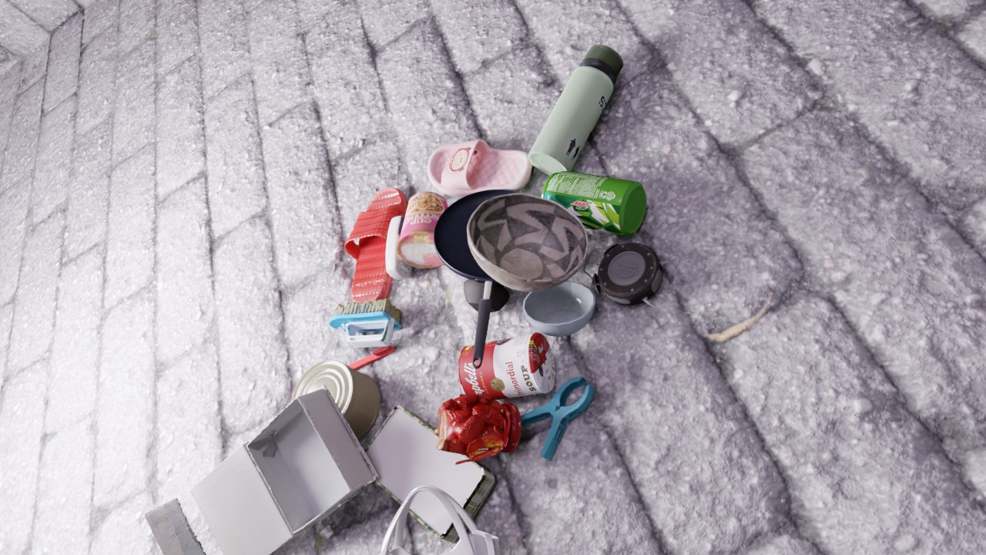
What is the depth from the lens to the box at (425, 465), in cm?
103.3
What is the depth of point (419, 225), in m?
1.18
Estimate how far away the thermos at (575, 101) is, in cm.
119.0
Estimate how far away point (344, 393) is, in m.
1.11
